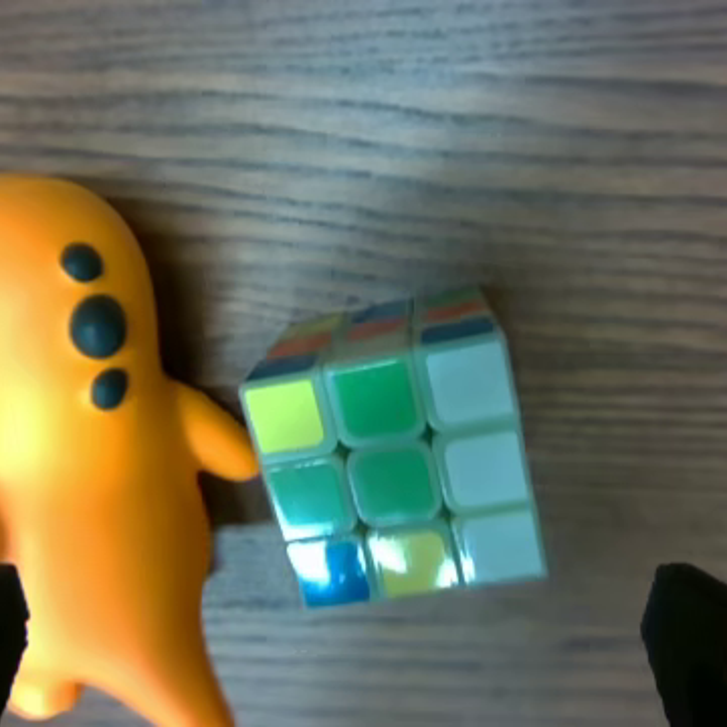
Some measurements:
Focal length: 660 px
range to the coloured puzzle cube at (378, 390) from gripper tips (centimeters): 4.9
